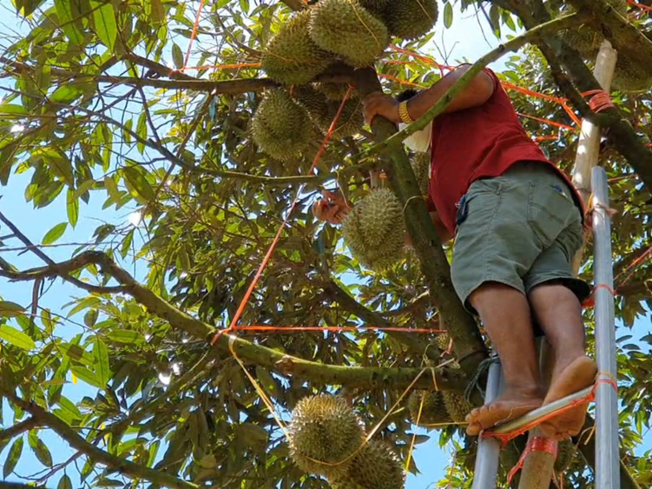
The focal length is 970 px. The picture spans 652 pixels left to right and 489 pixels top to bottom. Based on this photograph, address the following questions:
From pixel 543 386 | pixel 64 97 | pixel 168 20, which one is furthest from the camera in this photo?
pixel 168 20

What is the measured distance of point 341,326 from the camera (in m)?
4.51

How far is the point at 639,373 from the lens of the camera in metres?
4.47

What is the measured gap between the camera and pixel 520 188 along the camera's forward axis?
2.75 metres

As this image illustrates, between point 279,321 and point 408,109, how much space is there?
4.71ft

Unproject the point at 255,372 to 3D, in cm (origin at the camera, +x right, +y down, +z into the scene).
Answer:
(-29, 52, 400)

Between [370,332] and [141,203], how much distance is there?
1345mm

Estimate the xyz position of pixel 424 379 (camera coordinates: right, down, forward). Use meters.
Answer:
(0.28, 0.38, 2.76)

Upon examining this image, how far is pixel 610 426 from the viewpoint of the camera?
2027mm

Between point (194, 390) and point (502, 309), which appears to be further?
point (194, 390)

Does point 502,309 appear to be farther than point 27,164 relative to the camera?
No

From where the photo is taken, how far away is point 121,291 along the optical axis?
2824 mm

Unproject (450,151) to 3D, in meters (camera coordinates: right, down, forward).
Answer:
(0.39, -0.29, 3.05)

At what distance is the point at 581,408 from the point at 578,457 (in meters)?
2.11

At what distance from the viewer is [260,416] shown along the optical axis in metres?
4.02

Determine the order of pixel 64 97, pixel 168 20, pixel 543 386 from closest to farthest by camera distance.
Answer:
pixel 543 386 < pixel 64 97 < pixel 168 20

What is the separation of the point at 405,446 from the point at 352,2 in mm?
1970

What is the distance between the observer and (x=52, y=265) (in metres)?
2.71

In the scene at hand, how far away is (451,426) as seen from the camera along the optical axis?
425 cm

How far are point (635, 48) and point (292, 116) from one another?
1209 millimetres

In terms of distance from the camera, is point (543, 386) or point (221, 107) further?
point (221, 107)

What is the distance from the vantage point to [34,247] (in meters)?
2.61

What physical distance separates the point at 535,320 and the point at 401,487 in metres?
0.63
